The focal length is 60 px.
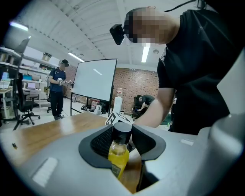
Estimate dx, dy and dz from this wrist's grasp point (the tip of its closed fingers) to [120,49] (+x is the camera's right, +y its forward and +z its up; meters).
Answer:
(-0.082, 1.974, 2.115)

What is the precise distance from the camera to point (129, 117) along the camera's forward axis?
266.5cm

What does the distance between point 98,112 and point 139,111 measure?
1698mm

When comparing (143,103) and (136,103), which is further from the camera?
(136,103)

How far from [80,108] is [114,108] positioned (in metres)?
1.666

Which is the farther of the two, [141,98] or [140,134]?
[141,98]

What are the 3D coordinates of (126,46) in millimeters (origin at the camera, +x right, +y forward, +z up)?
(146, 1890, 2026)

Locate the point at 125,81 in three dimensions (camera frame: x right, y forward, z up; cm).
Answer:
(17.1, 297.3, 81.6)

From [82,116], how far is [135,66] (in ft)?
10.795

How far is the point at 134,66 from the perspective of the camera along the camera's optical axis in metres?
2.934

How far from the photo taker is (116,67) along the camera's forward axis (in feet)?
10.092

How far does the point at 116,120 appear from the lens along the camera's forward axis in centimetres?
15.4

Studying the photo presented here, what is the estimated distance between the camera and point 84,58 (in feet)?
9.260

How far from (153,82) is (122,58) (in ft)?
6.793

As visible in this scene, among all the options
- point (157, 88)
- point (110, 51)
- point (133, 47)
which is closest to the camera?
point (133, 47)

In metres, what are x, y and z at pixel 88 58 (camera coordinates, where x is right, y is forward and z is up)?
(-2.021, 2.822, 2.352)

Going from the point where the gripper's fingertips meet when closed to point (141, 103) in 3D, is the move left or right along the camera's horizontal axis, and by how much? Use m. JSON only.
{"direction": "right", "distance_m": 0.799}

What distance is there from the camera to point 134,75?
9.556 ft

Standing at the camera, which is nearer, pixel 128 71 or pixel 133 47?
pixel 133 47

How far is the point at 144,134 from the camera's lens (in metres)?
0.077

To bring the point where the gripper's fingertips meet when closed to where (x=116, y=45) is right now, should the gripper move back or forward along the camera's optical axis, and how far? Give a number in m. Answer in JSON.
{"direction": "forward", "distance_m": 1.729}

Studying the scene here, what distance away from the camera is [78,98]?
340.0 cm

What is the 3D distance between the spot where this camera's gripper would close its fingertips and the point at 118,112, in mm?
2582

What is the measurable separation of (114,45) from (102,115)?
2950 millimetres

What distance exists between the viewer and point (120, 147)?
9.5 centimetres

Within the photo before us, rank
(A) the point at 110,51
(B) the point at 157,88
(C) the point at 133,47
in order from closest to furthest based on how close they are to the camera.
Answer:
(C) the point at 133,47, (A) the point at 110,51, (B) the point at 157,88

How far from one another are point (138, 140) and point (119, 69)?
11.118 ft
